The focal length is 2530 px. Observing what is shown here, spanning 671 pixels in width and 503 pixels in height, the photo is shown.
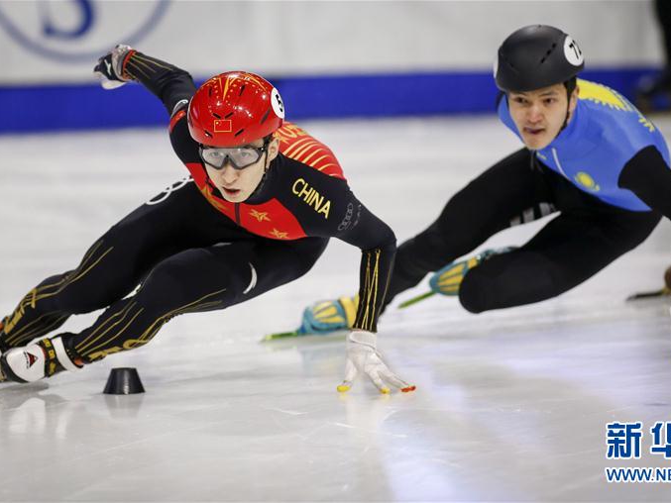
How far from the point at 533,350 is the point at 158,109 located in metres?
16.4

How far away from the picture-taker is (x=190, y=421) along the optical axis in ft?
23.0

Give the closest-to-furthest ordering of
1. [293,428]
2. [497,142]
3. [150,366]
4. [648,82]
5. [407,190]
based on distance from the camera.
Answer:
[293,428], [150,366], [407,190], [497,142], [648,82]

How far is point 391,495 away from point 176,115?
255 centimetres

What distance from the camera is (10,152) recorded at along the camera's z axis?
2062 cm

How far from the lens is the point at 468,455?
20.3 ft

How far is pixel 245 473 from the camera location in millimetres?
5979

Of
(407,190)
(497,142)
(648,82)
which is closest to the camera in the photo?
(407,190)

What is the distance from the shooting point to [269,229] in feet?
25.6

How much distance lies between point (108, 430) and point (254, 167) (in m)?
0.89

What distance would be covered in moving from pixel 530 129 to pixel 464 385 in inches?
47.4

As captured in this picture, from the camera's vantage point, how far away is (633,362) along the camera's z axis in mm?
8141

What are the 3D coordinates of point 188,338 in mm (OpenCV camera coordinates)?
(-535, 316, 9230)

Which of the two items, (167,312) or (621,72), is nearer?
(167,312)

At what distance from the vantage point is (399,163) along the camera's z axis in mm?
18661

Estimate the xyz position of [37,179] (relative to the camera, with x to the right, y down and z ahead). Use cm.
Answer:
(-207, -50, 1753)

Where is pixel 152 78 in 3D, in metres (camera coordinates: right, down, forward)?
(-0.62, -0.59, 8.58)

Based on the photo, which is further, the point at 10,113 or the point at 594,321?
the point at 10,113

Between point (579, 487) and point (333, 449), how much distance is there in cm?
85

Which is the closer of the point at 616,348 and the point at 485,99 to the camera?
the point at 616,348

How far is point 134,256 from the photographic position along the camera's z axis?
313 inches

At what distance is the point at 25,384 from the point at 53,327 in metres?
0.36

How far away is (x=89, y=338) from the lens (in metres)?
7.54
